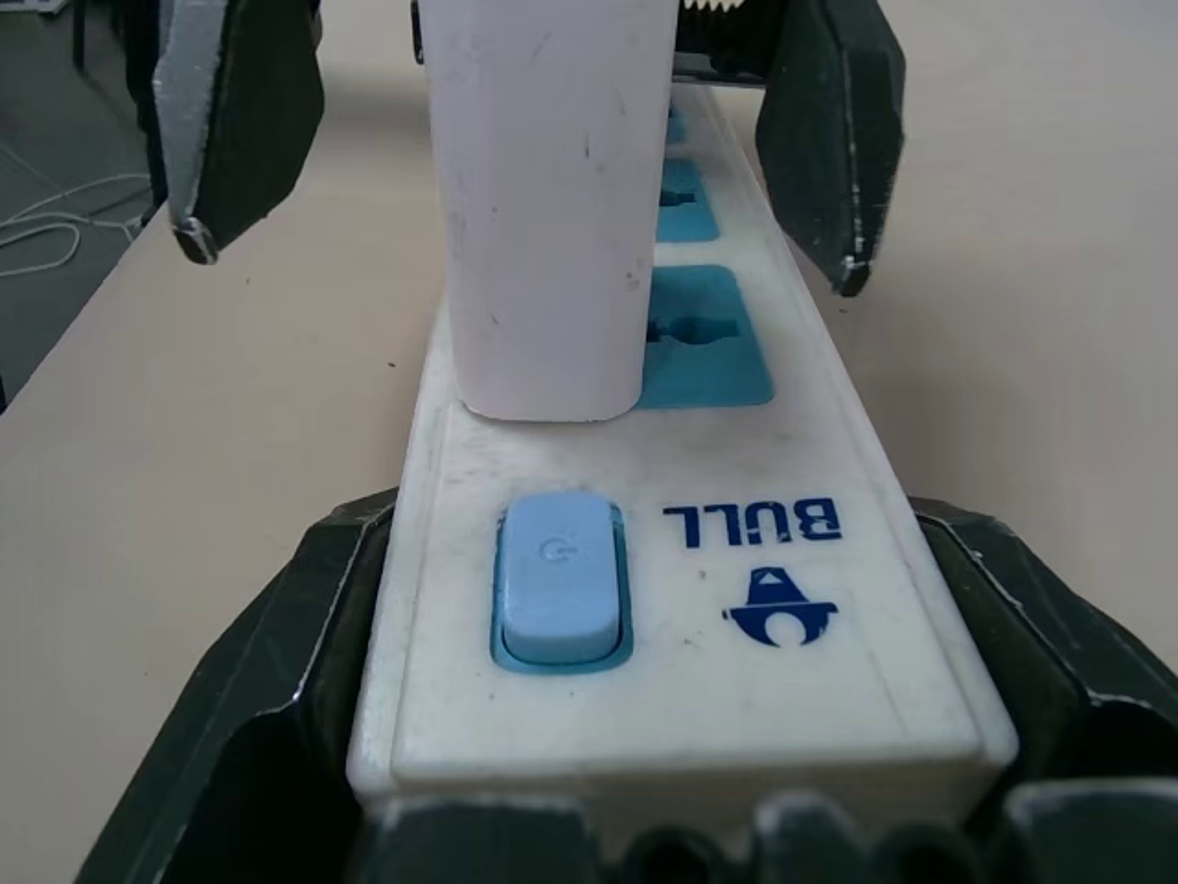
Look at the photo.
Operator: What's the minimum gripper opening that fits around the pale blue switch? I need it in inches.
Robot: 0.4
